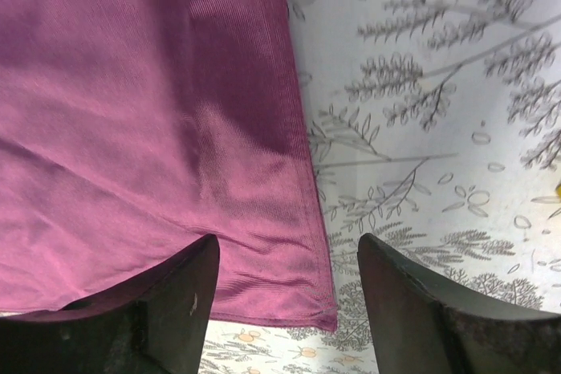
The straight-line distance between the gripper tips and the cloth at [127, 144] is 8.1 cm.
